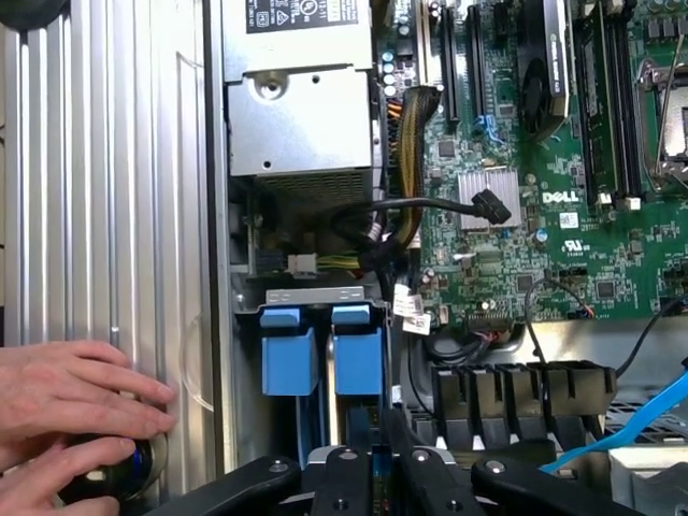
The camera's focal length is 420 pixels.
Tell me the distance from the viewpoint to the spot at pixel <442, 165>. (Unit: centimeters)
Around 32.6 centimeters.
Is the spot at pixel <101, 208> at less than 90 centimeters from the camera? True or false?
true
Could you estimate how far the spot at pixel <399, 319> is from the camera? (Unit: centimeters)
I'd say 25.8 centimeters.
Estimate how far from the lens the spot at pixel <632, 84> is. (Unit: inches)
Roughly 12.4 inches from the viewpoint.
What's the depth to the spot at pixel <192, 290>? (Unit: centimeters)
Somewhere near 36.0 centimeters.
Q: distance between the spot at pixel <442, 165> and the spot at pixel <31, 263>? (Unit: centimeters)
They're about 36.3 centimeters apart.
